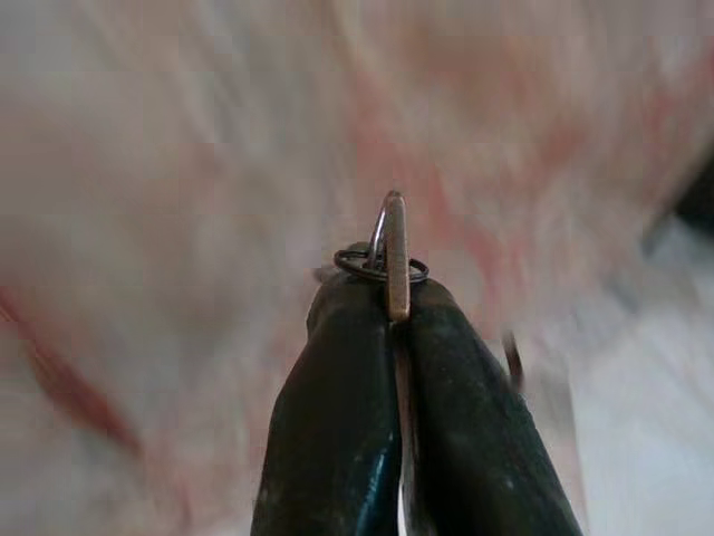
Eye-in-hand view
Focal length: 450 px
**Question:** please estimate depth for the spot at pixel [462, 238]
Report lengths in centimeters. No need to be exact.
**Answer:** 36

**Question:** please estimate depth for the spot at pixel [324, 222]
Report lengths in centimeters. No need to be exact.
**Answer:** 24

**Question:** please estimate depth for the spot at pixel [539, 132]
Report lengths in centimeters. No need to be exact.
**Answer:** 32

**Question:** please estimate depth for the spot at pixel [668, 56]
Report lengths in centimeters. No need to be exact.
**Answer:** 37

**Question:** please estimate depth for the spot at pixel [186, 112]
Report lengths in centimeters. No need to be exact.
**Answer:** 15

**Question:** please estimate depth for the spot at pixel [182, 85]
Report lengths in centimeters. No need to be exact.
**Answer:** 14

